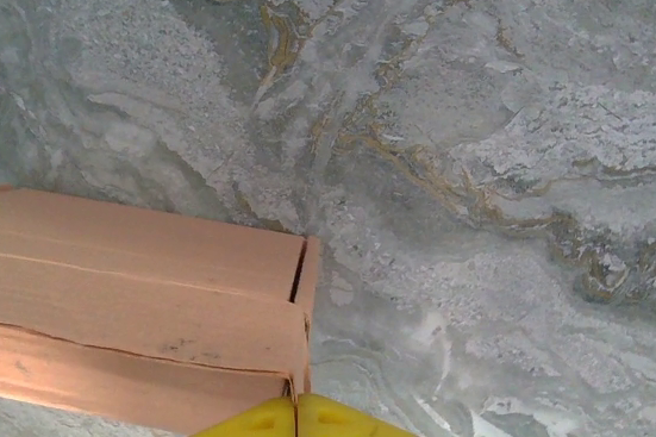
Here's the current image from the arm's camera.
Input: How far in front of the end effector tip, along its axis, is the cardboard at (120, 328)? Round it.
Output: 3 cm.
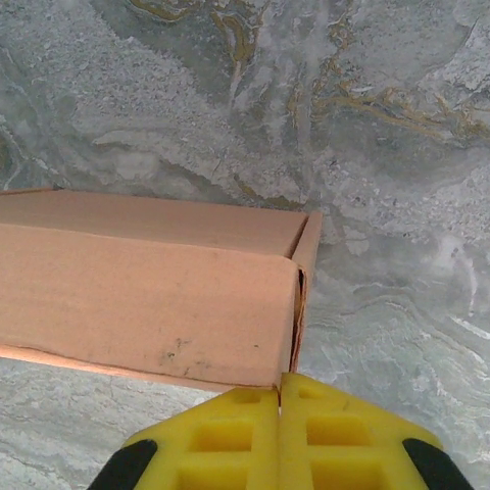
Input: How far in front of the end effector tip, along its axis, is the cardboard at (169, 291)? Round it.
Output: 1 cm.
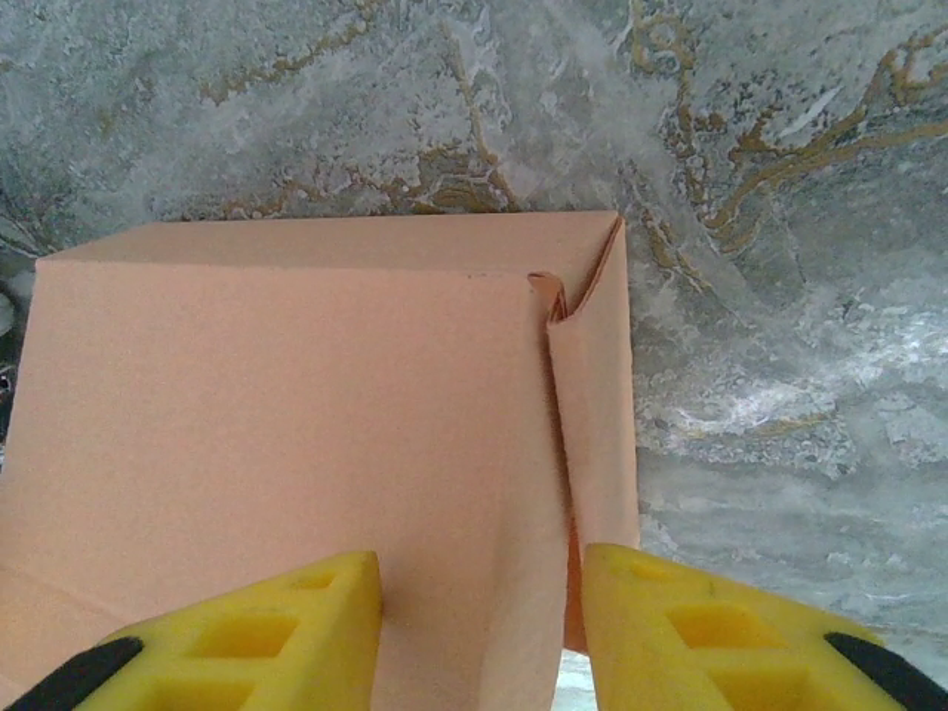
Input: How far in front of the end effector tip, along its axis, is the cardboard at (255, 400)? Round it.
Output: 3 cm.
